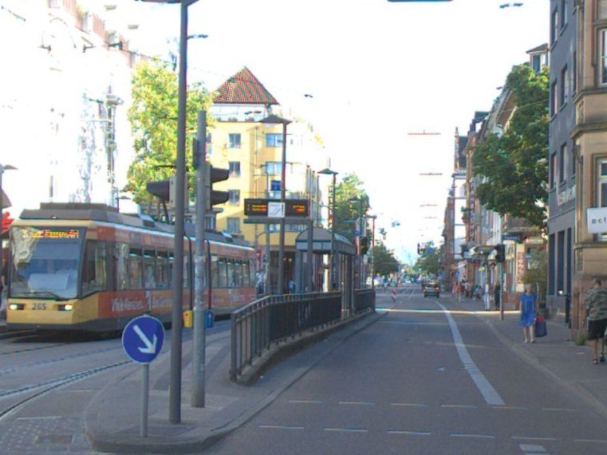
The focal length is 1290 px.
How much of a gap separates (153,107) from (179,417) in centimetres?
6494

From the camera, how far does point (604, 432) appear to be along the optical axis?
1471 cm

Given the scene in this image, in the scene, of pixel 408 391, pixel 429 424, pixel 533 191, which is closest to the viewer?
pixel 429 424

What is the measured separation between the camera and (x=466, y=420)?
15.4 meters

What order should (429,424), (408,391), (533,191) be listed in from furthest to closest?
1. (533,191)
2. (408,391)
3. (429,424)

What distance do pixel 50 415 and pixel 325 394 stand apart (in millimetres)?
5988

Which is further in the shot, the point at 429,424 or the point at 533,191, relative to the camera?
the point at 533,191

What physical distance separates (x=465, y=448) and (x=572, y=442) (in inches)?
66.2

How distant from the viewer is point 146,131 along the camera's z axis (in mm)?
77065

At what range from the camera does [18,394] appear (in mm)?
17087

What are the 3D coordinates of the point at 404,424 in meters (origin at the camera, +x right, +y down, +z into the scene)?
(1.14, 2.13, 14.56)

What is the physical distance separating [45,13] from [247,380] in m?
54.8

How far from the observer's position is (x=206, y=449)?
11107mm

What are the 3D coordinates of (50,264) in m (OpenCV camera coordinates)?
(-6.39, 0.91, 33.56)

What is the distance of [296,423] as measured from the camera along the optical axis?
14072mm

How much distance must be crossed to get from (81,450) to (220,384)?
25.7 feet

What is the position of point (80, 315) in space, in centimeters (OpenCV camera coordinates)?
(-557, 212, 3301)

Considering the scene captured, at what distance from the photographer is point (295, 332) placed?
93.5ft

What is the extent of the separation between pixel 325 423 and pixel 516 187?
49419 mm

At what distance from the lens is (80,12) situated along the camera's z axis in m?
78.5

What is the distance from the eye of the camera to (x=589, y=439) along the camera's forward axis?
45.4ft
